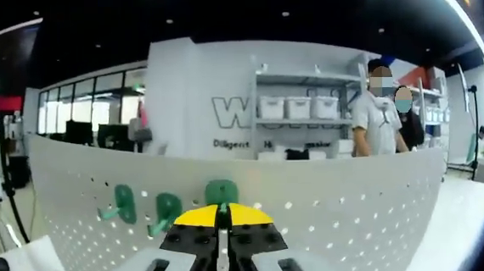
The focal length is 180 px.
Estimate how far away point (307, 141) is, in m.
2.450
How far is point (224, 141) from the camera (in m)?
2.663
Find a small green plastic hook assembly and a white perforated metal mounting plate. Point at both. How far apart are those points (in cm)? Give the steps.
Small green plastic hook assembly: pixel (222, 191), depth ≈ 13.3 cm
White perforated metal mounting plate: pixel (330, 225), depth ≈ 12.5 cm
Difference across the image ≈ 10.9 cm
Depth difference = 13.3 - 12.5 = 0.8 cm
Distance = √(difference across the image² + depth difference²) = √(10.9² + 0.8²) = 10.9 cm
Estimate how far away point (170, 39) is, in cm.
274.2
